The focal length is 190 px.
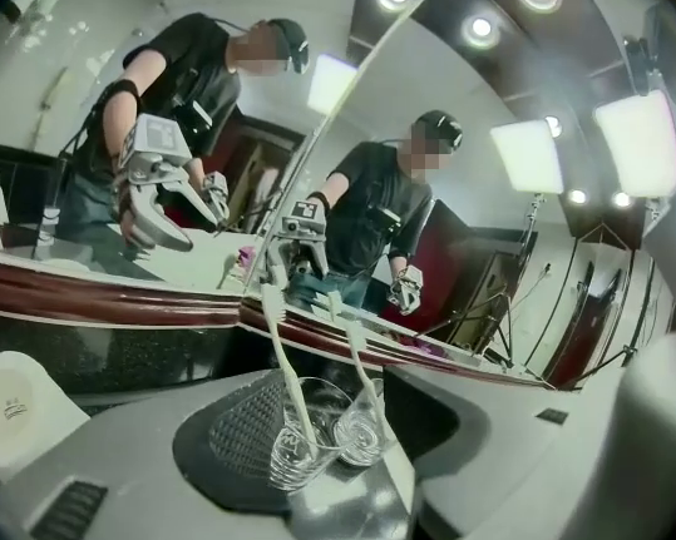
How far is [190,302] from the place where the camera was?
144mm

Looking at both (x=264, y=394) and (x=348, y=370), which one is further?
(x=348, y=370)

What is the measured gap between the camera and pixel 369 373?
0.244m

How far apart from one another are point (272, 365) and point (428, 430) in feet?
0.658

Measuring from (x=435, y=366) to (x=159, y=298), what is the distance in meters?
0.391

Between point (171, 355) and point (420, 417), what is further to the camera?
point (171, 355)

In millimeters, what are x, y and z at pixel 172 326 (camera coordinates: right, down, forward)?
(-151, 52, 135)

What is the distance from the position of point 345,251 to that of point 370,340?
25.23 inches

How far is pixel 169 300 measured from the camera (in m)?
0.129

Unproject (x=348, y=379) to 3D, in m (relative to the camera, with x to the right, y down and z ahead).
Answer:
(0.014, 0.151, 0.239)

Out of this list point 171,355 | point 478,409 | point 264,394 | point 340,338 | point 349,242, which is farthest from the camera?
point 349,242

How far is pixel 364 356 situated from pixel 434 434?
0.625ft

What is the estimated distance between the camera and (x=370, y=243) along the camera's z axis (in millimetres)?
858

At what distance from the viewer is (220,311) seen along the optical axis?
17.2 cm

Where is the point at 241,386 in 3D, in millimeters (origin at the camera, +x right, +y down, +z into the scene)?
(-46, 56, 76)

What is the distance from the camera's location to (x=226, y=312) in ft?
0.584

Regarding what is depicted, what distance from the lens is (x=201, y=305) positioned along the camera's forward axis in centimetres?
15.4

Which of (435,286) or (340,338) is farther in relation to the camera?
(435,286)

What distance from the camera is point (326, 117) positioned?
6.85 inches

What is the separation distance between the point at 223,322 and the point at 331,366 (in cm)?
14.4

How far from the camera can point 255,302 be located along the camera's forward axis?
198 mm

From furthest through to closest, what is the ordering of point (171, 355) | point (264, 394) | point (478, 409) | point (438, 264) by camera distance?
point (438, 264), point (171, 355), point (264, 394), point (478, 409)

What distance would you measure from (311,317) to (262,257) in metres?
0.090
